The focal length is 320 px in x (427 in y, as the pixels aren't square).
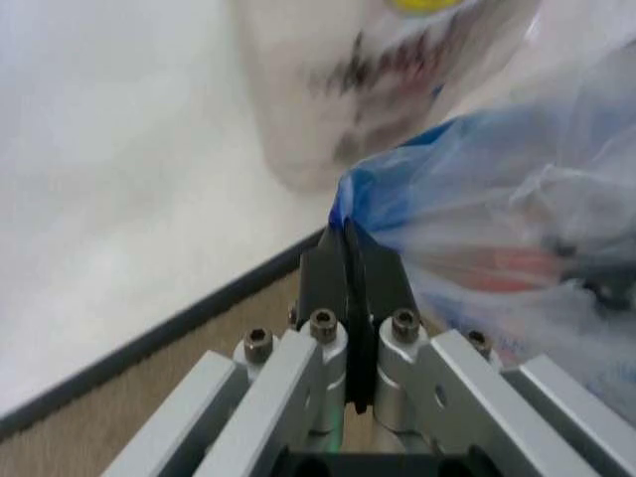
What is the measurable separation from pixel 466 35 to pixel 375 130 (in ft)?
0.30

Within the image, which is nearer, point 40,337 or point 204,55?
point 204,55

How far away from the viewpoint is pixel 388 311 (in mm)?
95

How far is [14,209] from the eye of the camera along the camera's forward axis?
0.25 metres

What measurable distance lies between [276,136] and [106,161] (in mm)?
138

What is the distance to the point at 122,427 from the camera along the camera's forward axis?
479 mm

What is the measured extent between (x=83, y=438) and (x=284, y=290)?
34.2cm

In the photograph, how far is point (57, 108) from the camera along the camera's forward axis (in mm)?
213

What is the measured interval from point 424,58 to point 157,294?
36.7 cm

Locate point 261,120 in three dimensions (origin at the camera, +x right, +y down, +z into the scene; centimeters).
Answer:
(-4.7, -7.8, 27.8)

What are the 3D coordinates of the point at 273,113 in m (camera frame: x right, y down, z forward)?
(-0.036, -0.080, 0.270)

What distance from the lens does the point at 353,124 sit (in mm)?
281

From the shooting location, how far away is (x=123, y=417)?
48.4 cm

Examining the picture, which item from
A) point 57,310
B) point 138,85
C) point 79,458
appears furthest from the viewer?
point 79,458

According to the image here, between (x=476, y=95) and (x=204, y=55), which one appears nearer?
(x=204, y=55)

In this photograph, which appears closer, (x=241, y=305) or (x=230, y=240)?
(x=230, y=240)

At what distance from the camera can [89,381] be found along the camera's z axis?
0.48m

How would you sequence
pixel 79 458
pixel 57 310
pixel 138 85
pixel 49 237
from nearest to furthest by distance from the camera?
pixel 138 85, pixel 49 237, pixel 57 310, pixel 79 458

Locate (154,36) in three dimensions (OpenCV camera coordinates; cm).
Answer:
(-10.6, -10.1, 20.9)

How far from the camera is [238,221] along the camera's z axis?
1.254ft

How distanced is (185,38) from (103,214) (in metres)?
0.15

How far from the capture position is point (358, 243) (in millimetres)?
120

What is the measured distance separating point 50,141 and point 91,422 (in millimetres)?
399
